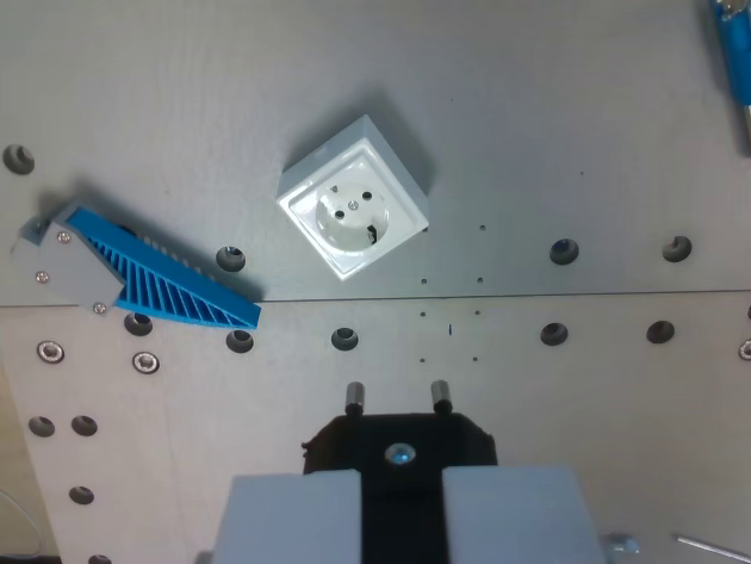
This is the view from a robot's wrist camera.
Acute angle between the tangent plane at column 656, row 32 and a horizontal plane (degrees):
0
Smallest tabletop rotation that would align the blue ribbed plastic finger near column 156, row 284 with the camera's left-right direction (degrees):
34
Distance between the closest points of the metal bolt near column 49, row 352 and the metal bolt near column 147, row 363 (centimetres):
4.5
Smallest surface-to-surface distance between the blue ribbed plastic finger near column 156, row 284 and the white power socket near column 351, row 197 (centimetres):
6.6
